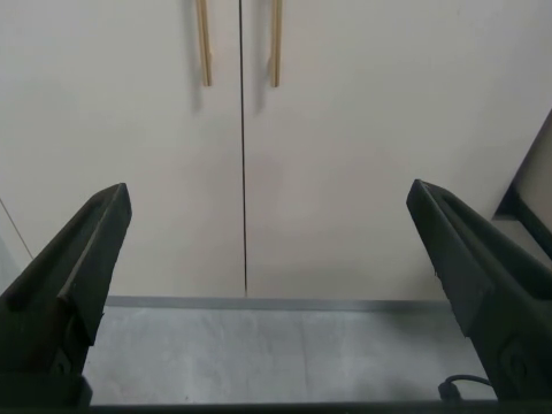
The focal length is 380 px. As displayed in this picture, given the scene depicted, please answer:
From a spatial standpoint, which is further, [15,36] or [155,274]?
[155,274]

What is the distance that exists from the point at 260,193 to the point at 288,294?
0.27 meters

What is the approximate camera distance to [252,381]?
2.445 ft

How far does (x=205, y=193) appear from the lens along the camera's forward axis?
59.4cm

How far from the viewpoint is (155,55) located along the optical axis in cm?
45.5

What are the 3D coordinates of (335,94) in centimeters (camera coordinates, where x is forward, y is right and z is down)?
(50.1, 7.8, -14.7)

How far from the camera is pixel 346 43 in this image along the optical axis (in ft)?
1.51

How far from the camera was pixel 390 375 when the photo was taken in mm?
769

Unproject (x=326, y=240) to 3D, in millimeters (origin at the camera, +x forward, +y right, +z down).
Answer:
(674, 89, 60)

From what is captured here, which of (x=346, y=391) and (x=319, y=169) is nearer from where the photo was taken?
(x=319, y=169)

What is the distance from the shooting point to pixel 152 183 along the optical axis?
22.69 inches

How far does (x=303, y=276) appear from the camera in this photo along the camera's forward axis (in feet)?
2.41

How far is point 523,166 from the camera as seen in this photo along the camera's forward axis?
610 mm

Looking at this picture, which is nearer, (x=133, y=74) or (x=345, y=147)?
(x=133, y=74)

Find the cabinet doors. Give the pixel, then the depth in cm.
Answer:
(251, 150), 54.8 cm

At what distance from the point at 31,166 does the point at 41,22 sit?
221mm

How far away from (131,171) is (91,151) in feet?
0.21

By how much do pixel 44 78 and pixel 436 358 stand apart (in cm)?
86.7
